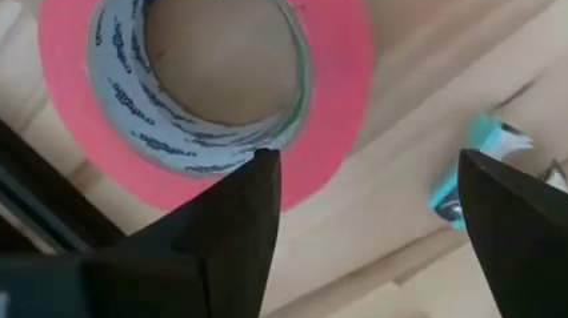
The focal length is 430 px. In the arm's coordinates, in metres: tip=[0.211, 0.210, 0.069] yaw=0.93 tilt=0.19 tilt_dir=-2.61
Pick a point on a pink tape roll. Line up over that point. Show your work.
Pink tape roll: pixel (204, 47)
Going straight down, the gripper lands at: (392, 88)
Offset right in the picture ≈ -0.086 m
Offset up in the picture ≈ 0.017 m
Picture right, in the arm's axes = (cos(yaw), sin(yaw)) = (cos(0.93), sin(0.93)) = (0.598, 0.802)
Picture up, in the arm's axes = (-sin(yaw), cos(yaw)) = (-0.802, 0.598)
Move = offset right × picture right + offset up × picture up = -0.086 × (0.598, 0.802) + 0.017 × (-0.802, 0.598) = (-0.065, -0.059) m
Goal = tip + move = (0.211, 0.210) + (-0.065, -0.059) = (0.146, 0.151) m
Distance to move = √((-0.065)² + (-0.059)²) = 0.088 m
Lined up before moving (within 0.02 m)? 0.088 ≥ 0.02, so no
